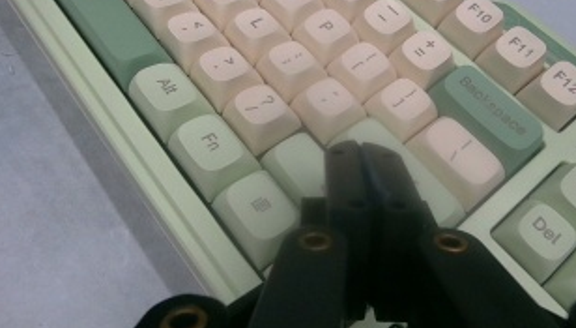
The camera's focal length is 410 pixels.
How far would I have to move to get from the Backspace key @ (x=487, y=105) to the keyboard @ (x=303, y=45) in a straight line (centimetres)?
6
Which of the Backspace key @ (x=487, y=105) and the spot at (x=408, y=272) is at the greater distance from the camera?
Backspace key @ (x=487, y=105)
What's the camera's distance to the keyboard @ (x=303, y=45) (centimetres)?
14
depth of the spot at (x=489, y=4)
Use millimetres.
138
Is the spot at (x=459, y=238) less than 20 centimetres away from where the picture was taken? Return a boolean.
true
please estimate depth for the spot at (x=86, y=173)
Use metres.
0.14
